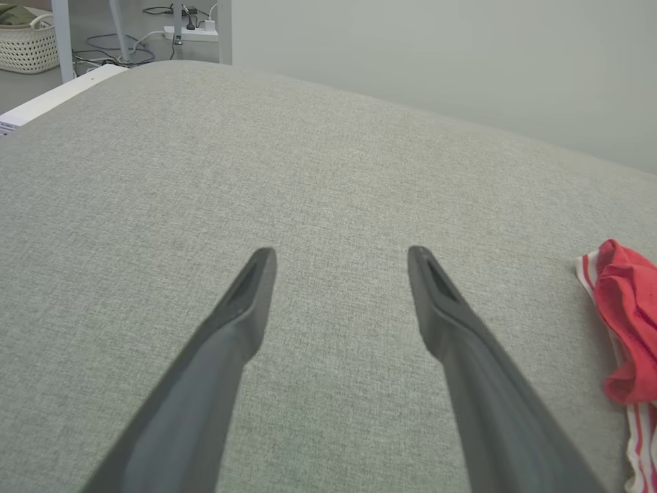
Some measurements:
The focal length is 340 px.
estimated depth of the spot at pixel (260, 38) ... 661 mm
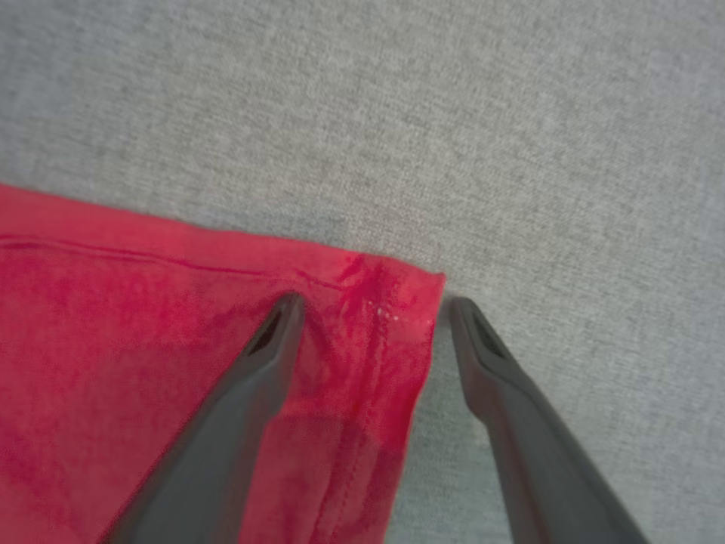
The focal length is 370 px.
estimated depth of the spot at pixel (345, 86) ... 97 mm
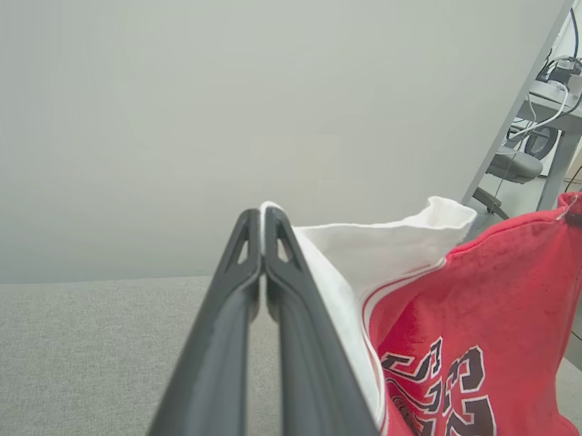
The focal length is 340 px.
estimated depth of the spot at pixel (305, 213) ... 779 mm
